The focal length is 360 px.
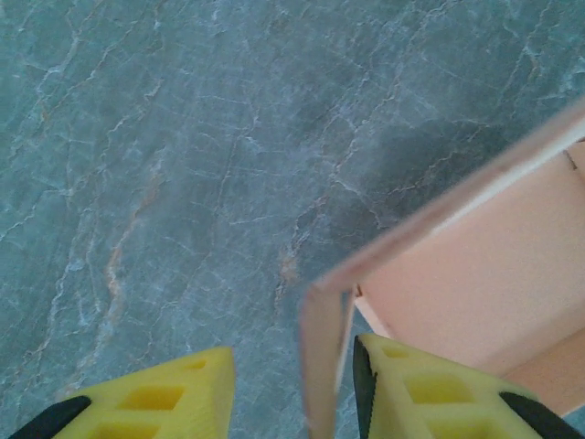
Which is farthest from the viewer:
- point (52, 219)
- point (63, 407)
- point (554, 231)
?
point (52, 219)

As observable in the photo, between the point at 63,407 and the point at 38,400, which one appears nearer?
the point at 63,407

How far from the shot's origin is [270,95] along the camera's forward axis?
0.741 ft

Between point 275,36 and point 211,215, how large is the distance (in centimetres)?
12.0

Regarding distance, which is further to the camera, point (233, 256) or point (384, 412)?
point (233, 256)

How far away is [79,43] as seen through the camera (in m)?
0.234

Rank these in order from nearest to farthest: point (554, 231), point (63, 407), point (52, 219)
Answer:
1. point (63, 407)
2. point (554, 231)
3. point (52, 219)

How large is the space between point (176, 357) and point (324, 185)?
0.143m

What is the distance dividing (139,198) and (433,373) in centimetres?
20.8

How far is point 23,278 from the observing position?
0.234 m

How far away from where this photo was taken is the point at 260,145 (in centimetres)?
22.6

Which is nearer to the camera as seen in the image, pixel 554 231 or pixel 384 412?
pixel 384 412

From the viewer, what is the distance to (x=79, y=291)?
23.2cm

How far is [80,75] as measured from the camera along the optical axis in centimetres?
23.4

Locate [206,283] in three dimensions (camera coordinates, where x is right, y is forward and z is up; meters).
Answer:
(-0.052, 0.227, -0.040)

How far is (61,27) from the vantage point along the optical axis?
0.235 metres

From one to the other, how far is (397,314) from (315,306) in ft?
0.162

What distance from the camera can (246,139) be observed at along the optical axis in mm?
226

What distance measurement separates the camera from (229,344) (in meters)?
0.225

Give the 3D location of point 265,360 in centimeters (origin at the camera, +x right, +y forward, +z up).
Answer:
(-1.4, 22.4, -8.8)

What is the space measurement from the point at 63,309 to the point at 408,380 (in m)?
0.237

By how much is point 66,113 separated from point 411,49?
22.5 cm

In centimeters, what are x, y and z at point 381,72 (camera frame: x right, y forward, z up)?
(5.8, 22.2, 9.2)
